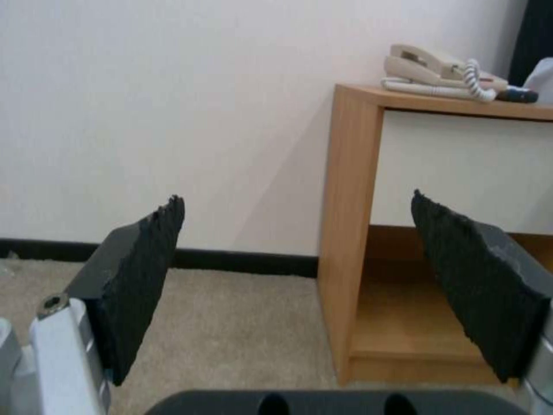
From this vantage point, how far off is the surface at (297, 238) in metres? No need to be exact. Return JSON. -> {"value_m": 0.86}
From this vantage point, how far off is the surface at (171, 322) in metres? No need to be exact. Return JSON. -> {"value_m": 0.69}
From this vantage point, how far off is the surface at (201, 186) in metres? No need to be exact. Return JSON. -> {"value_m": 0.80}
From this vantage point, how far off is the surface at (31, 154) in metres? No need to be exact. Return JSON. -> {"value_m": 0.76}
